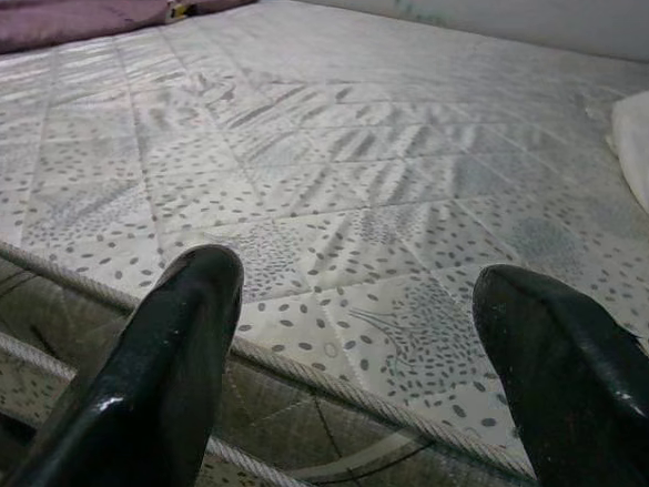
What depth would a depth sensor at the camera report for the spot at (252, 112) in cm? Tell me briefly.

The spot at (252, 112) sits about 61.3 centimetres away.

Measure how far the spot at (470, 426) and the spot at (21, 13) are from each other. Answer in cm. Tell me briefly.

It comes to 97.1 centimetres.

Tell me if the spot at (21, 13) is beyond 50 centimetres from the camera.

Yes

What's the depth to the spot at (470, 426) in cm? Tell me briefly.

Maybe 25.3 centimetres.

Which one is closer to the lens, the spot at (174, 306) or the spot at (335, 429), in this image? Tell me briefly.

The spot at (174, 306) is nearer.

